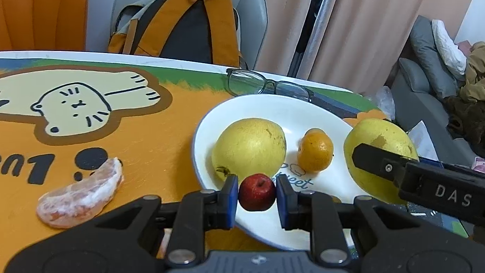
1. Identify whichever of the white plate at 278,109 and the orange backpack at 187,26 lies farther from the camera. Use a full sentence.
Comparing how far the white plate at 278,109 and the orange backpack at 187,26 are from the camera, the farther is the orange backpack.
2. Can the hand, opened 60 millimetres, get around the small orange at 315,150? Write 1 for yes and 0 for no.
1
3. distance from camera to the peeled citrus segment at 83,193? Use millimetres. Use a full sentence.
The picture puts the peeled citrus segment at 83,193 at a depth of 168 millimetres.
4. Given the small red fruit at 257,192 and the small orange at 315,150, return the one closer to the camera. Use a full sentence.
Between the small red fruit at 257,192 and the small orange at 315,150, the one more in the foreground is the small red fruit.
5. Tell me how far into the scene the yellow pear at 249,146 sits, measured from the camera. Use millimetres. Use a full sentence.
The z-distance from the camera to the yellow pear at 249,146 is 210 millimetres.
